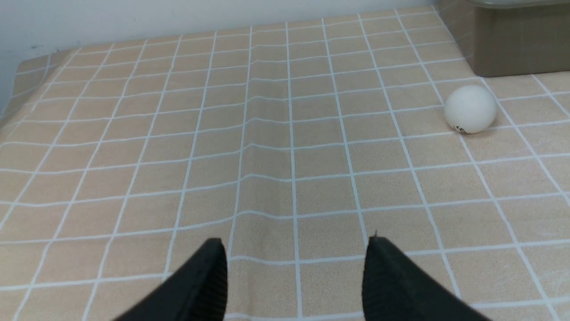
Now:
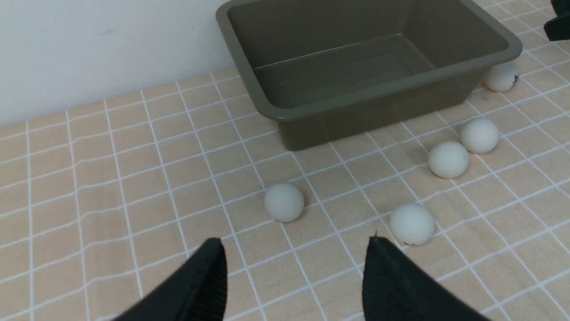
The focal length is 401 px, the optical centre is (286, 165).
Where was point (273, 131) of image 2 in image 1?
[460, 58]
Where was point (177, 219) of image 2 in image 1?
[340, 116]
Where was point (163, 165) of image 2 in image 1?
[332, 73]
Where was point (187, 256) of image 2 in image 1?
[345, 146]
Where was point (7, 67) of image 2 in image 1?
out of view
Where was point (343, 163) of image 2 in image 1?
[549, 95]
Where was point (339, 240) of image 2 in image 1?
[539, 164]
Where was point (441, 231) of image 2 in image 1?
out of view
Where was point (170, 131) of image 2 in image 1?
[344, 48]
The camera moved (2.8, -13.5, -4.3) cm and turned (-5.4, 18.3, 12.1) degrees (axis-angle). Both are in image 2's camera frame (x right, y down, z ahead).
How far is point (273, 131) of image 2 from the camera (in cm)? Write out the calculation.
Match in image 1: (460, 58)
Lens distortion: small
Without the rotation = (460, 58) rotated by (5.4, -18.3, -12.1) degrees = (298, 6)
Shift in y = 6 - 131 = -125 px
Pixels from centre = 6 - 165 = -159 px
Depth = (focal length · move down - pixels from centre · move ahead) / shift = (401 · (-13.5) - (-159) · (-4.3)) / (-125) = (-5413.5 - 683.7) / (-125) = -6097.2 / (-125) = 48.8 cm
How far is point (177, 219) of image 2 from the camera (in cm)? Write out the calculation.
Match in image 1: (340, 116)
Lens distortion: small
Without the rotation = (340, 116) rotated by (5.4, -18.3, -12.1) degrees = (195, 79)
Shift in y = 79 - 219 = -140 px
Pixels from centre = 79 - 165 = -86 px
Depth = (focal length · move down - pixels from centre · move ahead) / shift = (401 · (-13.5) - (-86) · (-4.3)) / (-140) = (-5413.5 - 369.8) / (-140) = -5783.3 / (-140) = 41.3 cm
